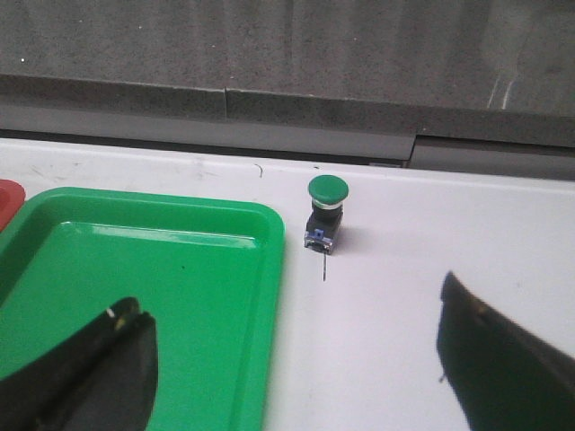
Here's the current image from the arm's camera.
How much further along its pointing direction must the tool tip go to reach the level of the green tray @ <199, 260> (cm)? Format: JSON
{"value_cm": 28.8}
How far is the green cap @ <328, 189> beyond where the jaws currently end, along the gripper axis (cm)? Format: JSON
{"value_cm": 29.0}
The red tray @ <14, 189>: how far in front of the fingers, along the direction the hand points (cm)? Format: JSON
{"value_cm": 33.7}
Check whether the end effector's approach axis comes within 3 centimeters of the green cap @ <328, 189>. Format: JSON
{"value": false}
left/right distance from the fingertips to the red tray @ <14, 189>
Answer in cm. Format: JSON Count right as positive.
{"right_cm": -28.4}
